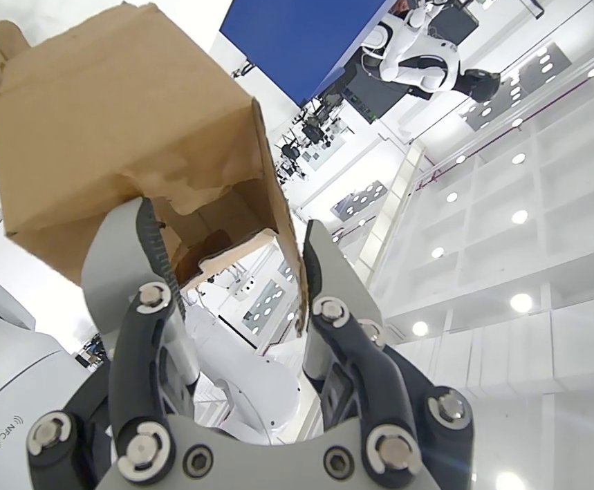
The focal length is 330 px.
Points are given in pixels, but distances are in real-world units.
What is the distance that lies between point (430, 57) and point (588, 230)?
15.962 feet

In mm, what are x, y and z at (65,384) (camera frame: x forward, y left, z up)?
(418, 313, -190)

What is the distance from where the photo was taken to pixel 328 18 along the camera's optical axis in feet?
2.569

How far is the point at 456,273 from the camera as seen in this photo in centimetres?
664.6

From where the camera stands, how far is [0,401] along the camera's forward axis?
35.5cm

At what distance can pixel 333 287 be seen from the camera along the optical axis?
0.106 meters

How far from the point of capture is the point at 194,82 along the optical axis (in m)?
0.124

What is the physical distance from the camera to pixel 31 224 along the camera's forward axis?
4.00 inches

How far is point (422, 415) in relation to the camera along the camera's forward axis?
0.257 ft

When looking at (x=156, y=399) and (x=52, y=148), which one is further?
(x=52, y=148)

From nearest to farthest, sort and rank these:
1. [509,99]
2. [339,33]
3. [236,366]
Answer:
[236,366] < [339,33] < [509,99]

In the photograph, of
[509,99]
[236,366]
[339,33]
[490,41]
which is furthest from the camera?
[509,99]

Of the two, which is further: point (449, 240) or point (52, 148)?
point (449, 240)

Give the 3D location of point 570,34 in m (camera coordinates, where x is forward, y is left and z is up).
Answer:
(6.277, -5.326, 4.071)

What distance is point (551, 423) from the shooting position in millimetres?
4599

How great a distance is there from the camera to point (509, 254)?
5.980 m

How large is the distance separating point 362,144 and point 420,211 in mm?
2242

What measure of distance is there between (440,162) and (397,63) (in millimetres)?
7780

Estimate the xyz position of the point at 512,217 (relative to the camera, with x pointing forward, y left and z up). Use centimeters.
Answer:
(634.9, -399.6, 51.6)

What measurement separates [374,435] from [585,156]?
7777 millimetres

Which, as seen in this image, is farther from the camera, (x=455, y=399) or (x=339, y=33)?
(x=339, y=33)

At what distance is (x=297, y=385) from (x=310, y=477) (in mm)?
556

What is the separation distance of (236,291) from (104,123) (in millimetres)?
8543
